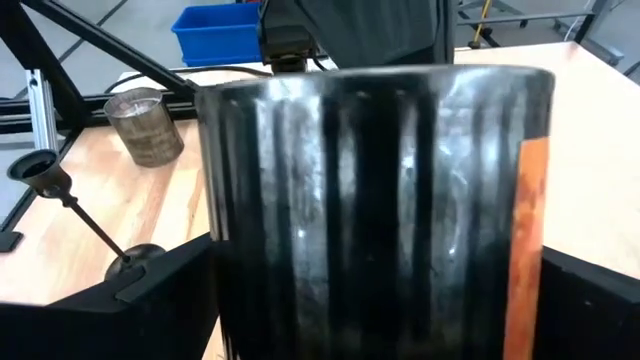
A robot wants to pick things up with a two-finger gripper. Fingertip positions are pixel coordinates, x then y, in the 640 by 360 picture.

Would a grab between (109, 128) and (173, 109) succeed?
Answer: Yes

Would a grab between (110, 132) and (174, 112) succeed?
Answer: Yes

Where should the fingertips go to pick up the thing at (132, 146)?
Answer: [[111, 133], [173, 109]]

